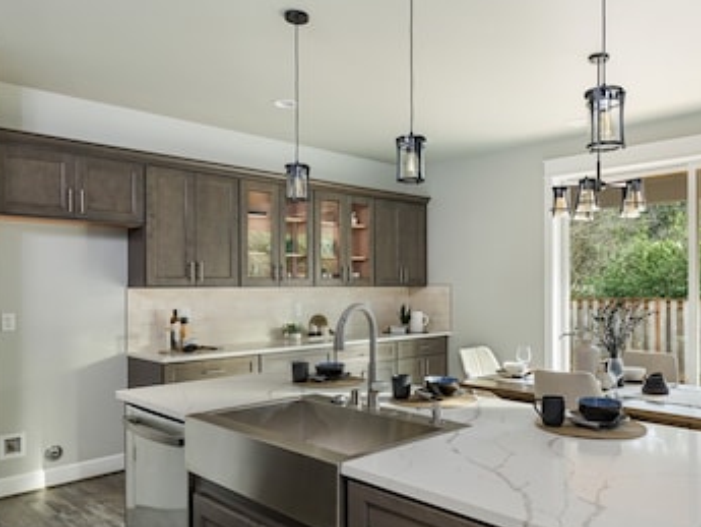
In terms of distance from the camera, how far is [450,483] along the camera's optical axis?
144 cm

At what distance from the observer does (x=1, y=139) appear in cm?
395

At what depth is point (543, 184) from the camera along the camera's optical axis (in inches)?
214

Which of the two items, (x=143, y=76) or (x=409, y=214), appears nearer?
(x=143, y=76)

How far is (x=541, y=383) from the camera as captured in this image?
10.7 feet

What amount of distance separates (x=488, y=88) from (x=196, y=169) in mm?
2224

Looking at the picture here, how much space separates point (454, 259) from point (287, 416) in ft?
13.1

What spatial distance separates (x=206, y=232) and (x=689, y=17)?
345 centimetres

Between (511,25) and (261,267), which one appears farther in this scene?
(261,267)

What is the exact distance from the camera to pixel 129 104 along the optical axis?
470 cm

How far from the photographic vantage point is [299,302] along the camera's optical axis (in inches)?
224

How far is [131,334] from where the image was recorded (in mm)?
4695

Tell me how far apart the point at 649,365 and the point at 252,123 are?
354cm

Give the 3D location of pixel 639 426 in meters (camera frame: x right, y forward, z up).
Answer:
(0.98, 1.97, -0.55)

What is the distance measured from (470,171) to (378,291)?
151 cm

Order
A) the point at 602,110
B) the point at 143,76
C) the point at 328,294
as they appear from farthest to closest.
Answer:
the point at 328,294, the point at 143,76, the point at 602,110

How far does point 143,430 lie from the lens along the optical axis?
101 inches

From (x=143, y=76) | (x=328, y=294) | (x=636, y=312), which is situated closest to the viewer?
(x=143, y=76)

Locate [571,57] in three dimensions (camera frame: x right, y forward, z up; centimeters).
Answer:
(127, 347, 116)

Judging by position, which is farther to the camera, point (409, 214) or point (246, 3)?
point (409, 214)

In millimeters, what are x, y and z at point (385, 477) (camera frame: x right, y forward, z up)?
(89, 1514, -539)

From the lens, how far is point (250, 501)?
2.03 meters

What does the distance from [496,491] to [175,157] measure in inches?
156
